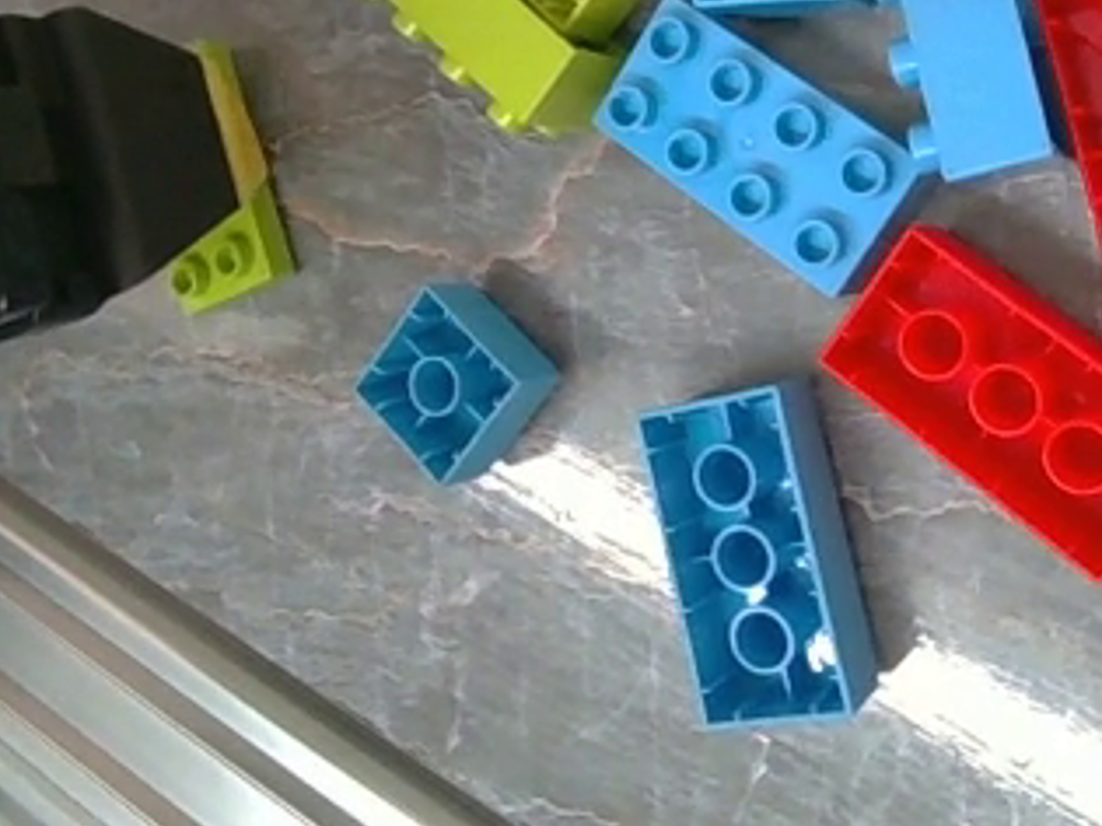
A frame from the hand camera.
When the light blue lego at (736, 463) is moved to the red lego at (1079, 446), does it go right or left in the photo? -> right
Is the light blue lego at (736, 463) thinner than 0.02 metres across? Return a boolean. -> false
